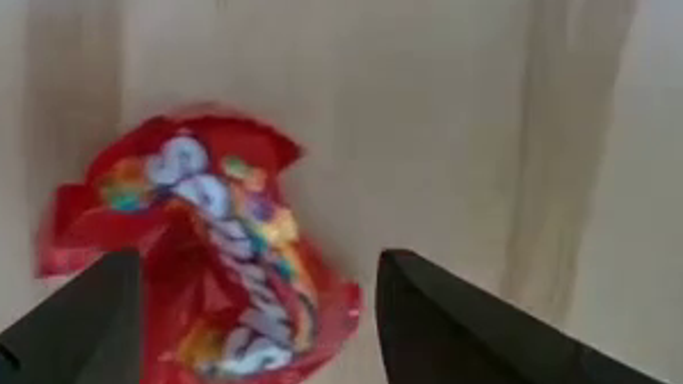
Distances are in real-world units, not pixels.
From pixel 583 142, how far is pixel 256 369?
0.083m

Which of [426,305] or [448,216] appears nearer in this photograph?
[426,305]

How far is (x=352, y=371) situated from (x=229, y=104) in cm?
6.8

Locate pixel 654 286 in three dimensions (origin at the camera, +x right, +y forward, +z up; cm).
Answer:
(6.9, 18.2, -2.1)

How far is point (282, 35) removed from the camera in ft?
0.480

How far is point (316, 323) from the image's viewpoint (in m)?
0.143

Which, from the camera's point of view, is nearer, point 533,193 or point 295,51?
point 295,51

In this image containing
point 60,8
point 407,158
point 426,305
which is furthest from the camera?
point 407,158

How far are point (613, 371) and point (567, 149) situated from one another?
9.8 centimetres

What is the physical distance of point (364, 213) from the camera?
162mm

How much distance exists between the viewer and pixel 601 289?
18.0 centimetres

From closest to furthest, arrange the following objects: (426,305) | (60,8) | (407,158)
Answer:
1. (426,305)
2. (60,8)
3. (407,158)

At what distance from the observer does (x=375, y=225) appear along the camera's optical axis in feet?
0.537

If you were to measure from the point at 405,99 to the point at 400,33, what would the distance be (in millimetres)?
14

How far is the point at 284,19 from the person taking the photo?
14.5 cm

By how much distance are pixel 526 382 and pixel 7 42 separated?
0.113 m

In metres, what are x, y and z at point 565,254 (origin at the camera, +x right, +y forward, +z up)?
(0.048, 0.175, -0.014)

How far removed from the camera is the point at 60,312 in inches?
3.16

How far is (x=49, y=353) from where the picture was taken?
71 mm

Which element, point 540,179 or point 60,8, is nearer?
point 60,8

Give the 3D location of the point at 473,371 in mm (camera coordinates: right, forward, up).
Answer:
(13, 80, -18)

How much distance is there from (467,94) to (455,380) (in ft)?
0.279

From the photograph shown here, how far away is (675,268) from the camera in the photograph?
181mm
